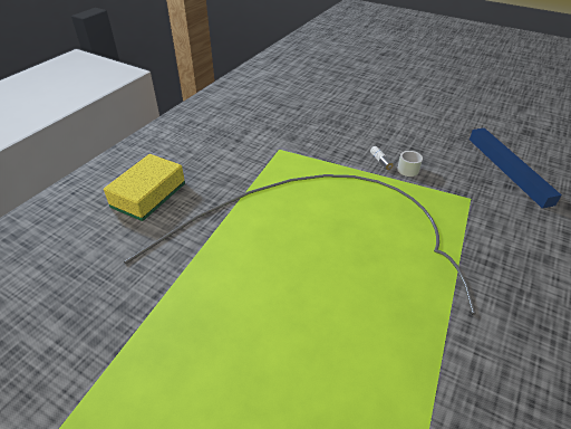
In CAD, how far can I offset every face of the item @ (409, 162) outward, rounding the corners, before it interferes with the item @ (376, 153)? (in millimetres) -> 8
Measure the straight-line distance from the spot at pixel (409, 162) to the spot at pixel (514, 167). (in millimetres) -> 163
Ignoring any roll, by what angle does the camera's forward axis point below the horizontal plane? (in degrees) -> 43
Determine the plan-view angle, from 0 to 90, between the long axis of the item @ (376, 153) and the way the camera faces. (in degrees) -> 21
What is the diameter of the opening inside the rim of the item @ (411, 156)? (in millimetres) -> 29
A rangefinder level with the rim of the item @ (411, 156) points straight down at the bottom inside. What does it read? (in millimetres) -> 23
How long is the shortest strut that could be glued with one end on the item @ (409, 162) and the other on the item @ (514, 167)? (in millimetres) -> 129
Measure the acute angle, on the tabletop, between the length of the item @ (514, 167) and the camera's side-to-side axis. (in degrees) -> 75
